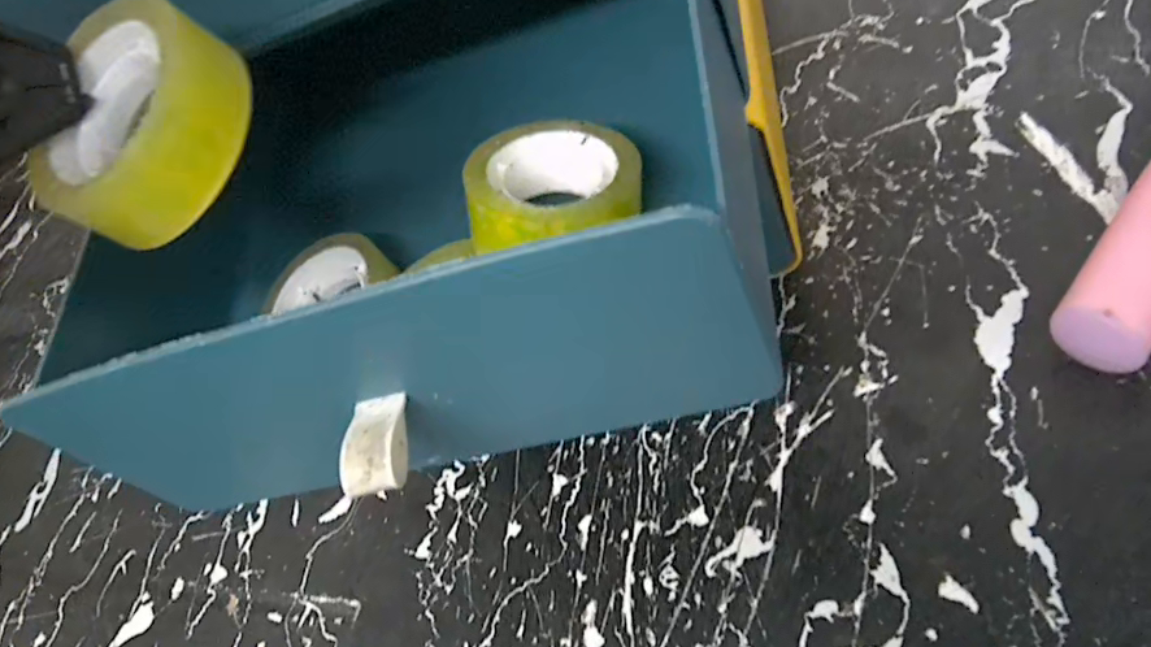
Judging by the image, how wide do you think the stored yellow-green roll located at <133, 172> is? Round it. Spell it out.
Four centimetres
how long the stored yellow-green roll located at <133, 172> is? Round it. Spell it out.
Five centimetres
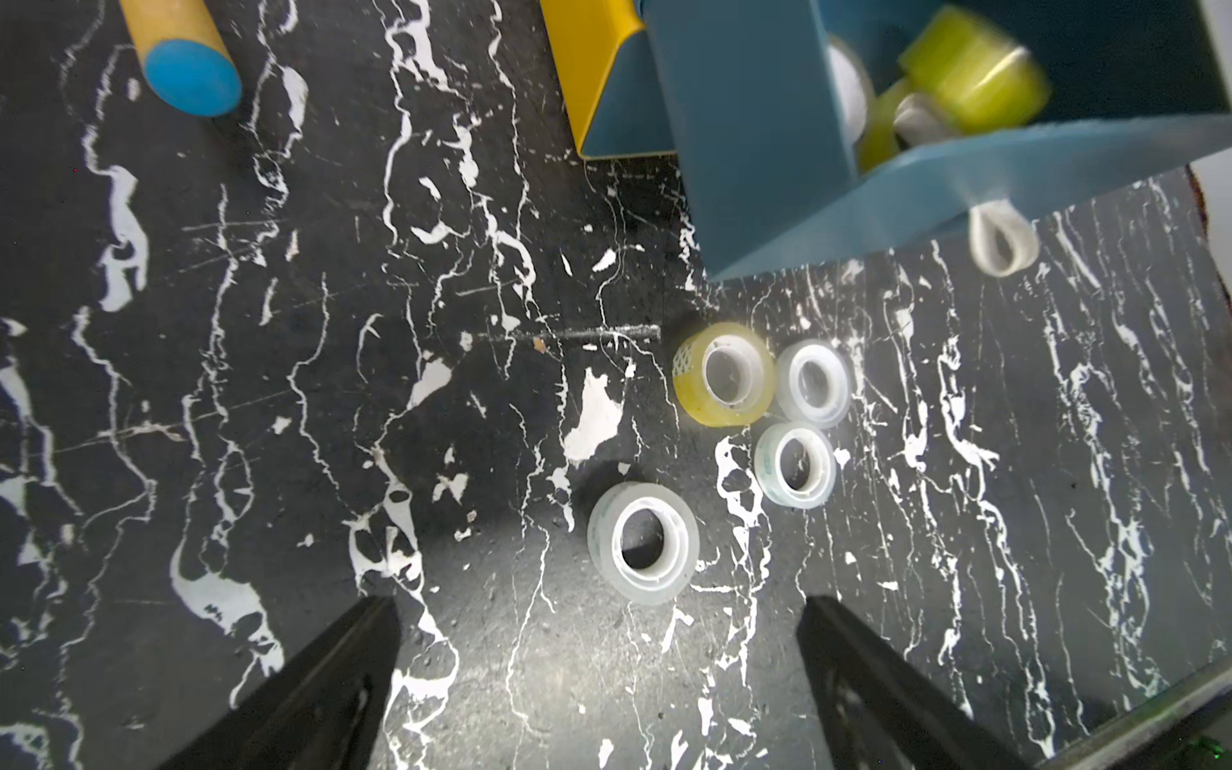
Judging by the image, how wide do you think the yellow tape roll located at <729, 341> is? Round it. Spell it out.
Five centimetres
